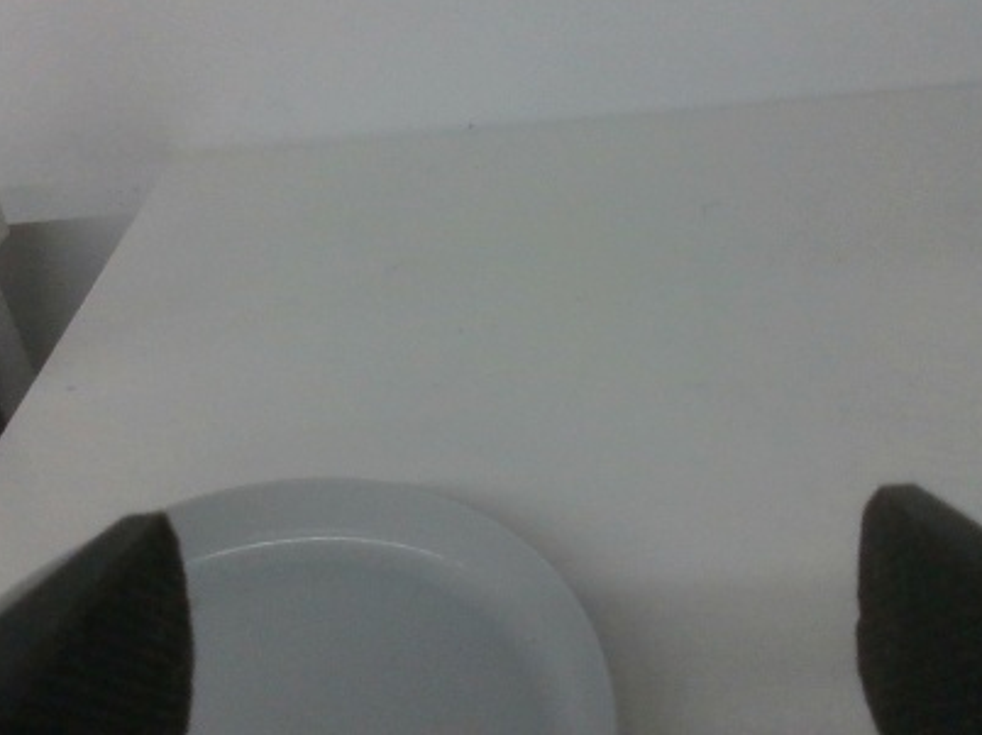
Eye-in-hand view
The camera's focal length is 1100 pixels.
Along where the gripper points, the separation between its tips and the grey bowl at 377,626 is 158mm.
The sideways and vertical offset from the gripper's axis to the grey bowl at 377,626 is 39mm to the left and 132mm down.
